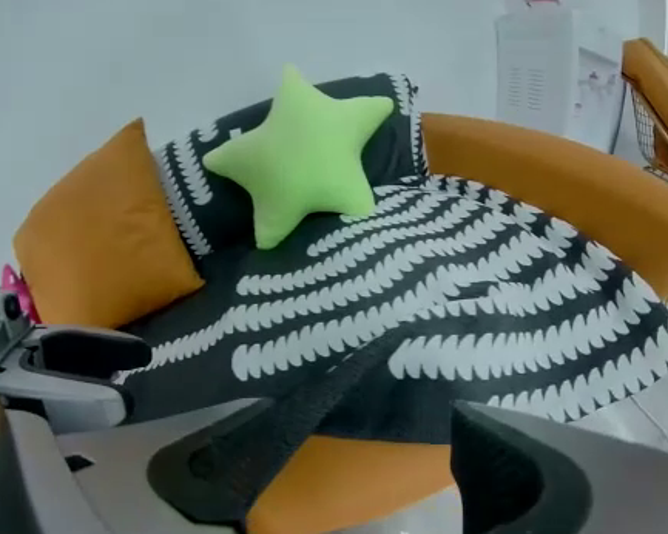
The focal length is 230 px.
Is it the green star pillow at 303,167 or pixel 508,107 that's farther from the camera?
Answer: pixel 508,107
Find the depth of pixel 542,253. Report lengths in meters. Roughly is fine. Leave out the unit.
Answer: 0.24
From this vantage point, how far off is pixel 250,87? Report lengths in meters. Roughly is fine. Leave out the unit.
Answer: 0.49
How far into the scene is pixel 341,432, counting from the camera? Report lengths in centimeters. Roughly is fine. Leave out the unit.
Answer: 21
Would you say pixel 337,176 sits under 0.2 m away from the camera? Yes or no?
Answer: no
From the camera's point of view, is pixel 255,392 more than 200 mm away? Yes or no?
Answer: yes
